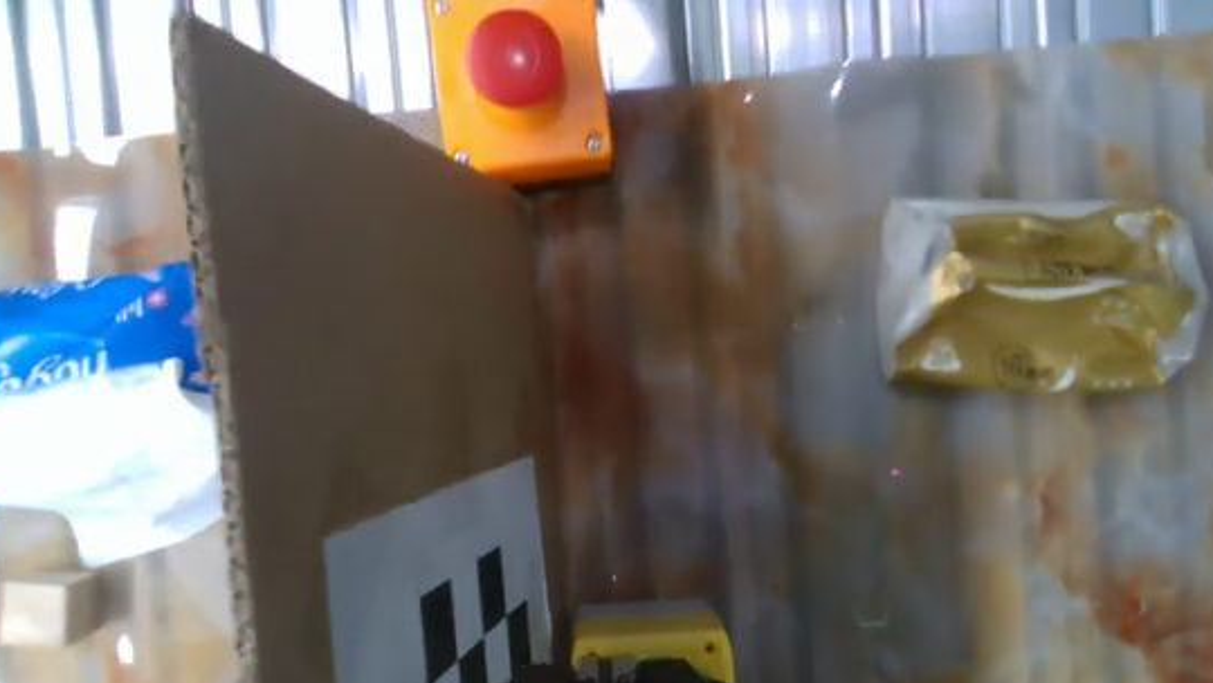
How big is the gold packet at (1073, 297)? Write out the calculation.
Actual size ≈ 15.1 cm
Edges: (879, 295), (1205, 299)
Apparent size = √((1205 - 879)² + (299 - 295)²) = 326 px
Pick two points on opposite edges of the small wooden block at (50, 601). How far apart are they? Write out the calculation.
Actual size ≈ 3.3 cm
Edges: (50, 574), (50, 645)
Apparent size = 645 - 574 = 71 px
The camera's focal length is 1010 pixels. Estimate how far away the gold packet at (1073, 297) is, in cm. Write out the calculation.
Distance from the camera = focal length · actual size / apparent size = 1010 · 15.1 / 326 = 46.8 cm
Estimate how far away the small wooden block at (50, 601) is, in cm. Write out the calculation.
Distance from the camera = focal length · actual size / apparent size = 1010 · 3.3 / 71 = 46.9 cm
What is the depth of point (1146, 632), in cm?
52.2
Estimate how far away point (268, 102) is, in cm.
25.2
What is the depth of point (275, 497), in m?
0.240
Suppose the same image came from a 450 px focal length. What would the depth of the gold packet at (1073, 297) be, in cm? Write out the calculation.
Distance from the camera = focal length · actual size / apparent size = 450 · 15.1 / 326 = 20.8 cm
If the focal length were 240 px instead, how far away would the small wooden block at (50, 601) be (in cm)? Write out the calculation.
Distance from the camera = focal length · actual size / apparent size = 240 · 3.3 / 71 = 11.2 cm
